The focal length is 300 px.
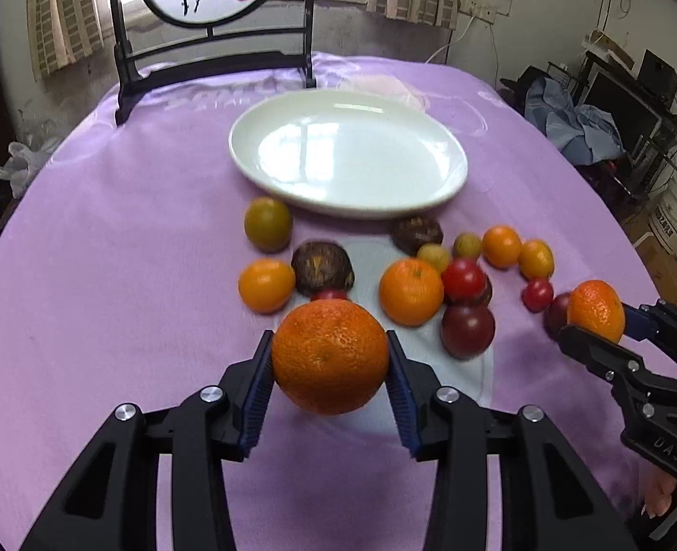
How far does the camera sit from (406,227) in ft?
0.762

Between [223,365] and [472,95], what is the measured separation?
62.1 cm

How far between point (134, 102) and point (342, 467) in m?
0.627

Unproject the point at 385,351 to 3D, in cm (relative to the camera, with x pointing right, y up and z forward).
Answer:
(1.8, -2.8, 10.7)

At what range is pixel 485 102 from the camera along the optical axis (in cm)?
46.2

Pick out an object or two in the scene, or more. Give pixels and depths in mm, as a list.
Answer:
- empty white plate [448, 190]: 241 mm
- purple cloth [117, 238]: 220 mm

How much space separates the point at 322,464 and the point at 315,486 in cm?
1.5

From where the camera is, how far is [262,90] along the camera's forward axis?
0.402 meters

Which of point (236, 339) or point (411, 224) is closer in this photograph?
point (236, 339)

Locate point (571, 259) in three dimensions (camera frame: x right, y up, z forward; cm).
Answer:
(26.4, 1.6, 25.7)

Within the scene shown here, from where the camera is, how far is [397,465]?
0.149 metres

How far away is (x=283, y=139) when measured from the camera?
1.020 ft

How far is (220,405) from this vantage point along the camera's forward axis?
7.4 centimetres

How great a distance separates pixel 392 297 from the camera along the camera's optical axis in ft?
0.614

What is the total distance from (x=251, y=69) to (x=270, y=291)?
1.499ft

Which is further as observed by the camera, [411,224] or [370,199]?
[370,199]

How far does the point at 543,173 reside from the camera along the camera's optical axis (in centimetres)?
34.8

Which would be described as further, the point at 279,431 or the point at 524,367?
the point at 524,367
